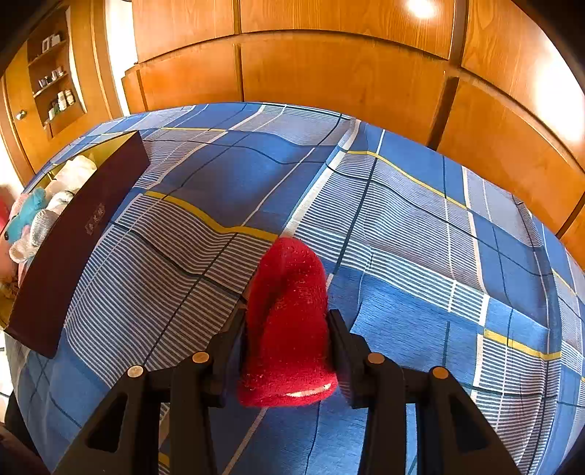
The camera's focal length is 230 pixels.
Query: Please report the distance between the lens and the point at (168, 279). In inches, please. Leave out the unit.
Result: 5.5
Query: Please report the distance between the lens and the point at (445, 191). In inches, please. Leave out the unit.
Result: 8.2
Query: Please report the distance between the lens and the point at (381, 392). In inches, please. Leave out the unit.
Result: 2.3
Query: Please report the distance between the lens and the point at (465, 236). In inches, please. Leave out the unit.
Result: 6.8
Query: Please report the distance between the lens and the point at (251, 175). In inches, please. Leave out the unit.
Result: 8.3
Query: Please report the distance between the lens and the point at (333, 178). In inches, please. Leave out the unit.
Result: 8.0
